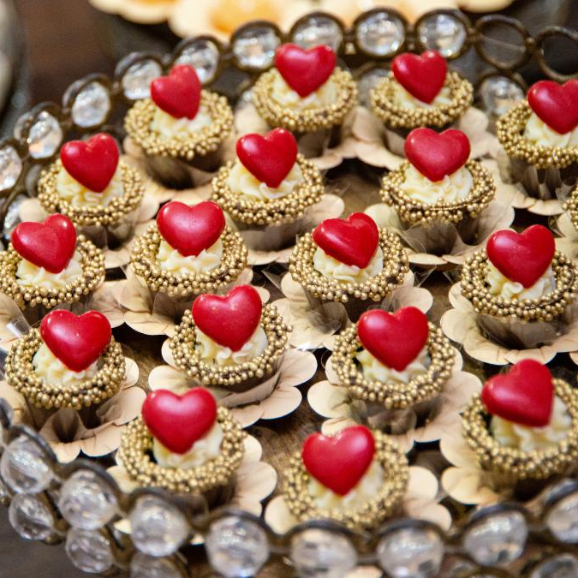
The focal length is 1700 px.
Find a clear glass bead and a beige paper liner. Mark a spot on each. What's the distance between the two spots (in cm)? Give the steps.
Clear glass bead: pixel (236, 547), depth ~ 44.3 cm
Beige paper liner: pixel (485, 487), depth ~ 47.7 cm
Offset in the image plane ~ 7.1 cm
Depth offset = 47.7 - 44.3 = 3.4 cm
Straight-line distance = sqrt(offset in the image plane**2 + depth offset**2) = sqrt(7.1**2 + 3.4**2) = 7.9 cm
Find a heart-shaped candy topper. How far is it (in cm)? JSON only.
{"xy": [179, 417], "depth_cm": 46.7}
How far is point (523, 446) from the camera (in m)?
0.469
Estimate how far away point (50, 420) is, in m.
0.500
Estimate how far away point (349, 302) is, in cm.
52.4
